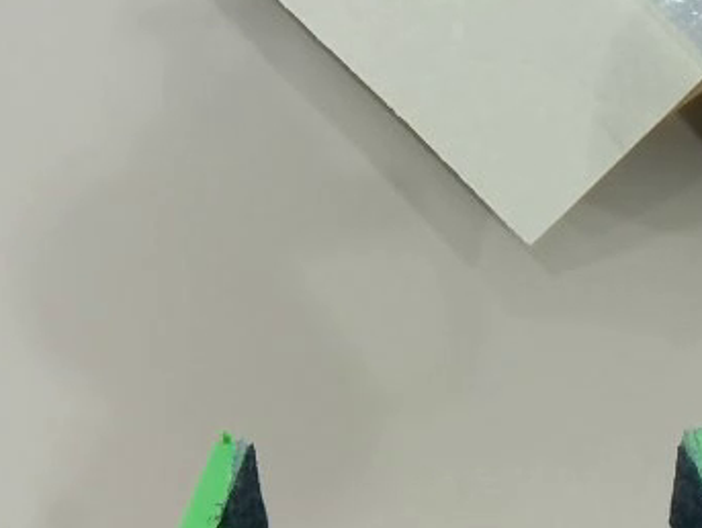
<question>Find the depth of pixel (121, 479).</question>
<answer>0.41 m</answer>
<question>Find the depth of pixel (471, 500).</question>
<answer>0.39 m</answer>
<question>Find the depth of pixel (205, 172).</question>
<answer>0.42 m</answer>
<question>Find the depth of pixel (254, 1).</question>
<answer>0.42 m</answer>
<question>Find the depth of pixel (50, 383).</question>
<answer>0.42 m</answer>
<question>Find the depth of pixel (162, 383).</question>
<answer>0.41 m</answer>
